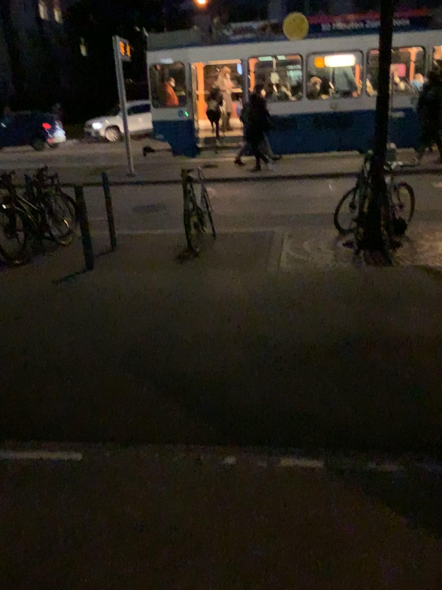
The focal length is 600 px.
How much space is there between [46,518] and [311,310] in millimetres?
3113

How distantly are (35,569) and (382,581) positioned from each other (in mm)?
1149

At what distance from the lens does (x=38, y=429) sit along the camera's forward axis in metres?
3.21

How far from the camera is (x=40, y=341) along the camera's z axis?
177 inches

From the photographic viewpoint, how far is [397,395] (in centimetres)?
347

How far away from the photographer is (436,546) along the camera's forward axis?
203 cm

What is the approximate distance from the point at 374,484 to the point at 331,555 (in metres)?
0.47

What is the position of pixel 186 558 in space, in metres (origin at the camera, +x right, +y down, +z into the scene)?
(-0.12, 0.90, 2.03)

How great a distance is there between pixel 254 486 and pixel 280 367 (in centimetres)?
155

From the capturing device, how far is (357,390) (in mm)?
3558

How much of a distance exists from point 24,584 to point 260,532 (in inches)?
32.4

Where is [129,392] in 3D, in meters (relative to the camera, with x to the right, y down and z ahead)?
(-0.56, 0.60, 3.65)

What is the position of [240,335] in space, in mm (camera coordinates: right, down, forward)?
(144, 304, 4469)

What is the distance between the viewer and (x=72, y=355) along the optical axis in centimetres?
424

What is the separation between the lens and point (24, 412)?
3415 mm

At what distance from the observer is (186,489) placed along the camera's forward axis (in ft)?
7.95

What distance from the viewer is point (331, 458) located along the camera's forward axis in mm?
2723
